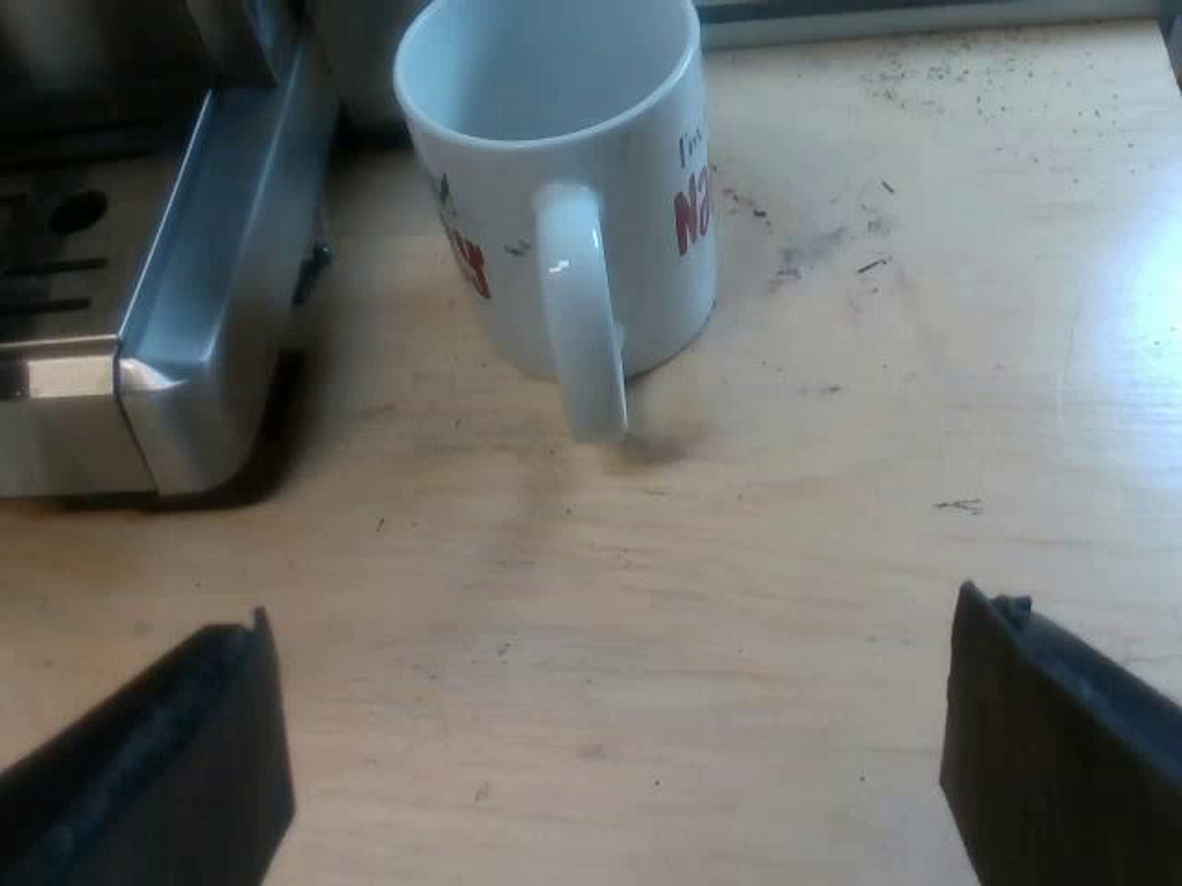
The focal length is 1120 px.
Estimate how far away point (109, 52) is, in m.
0.373
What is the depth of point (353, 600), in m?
0.320
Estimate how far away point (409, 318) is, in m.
0.381
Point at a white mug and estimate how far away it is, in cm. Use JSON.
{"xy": [554, 167], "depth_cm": 28.1}
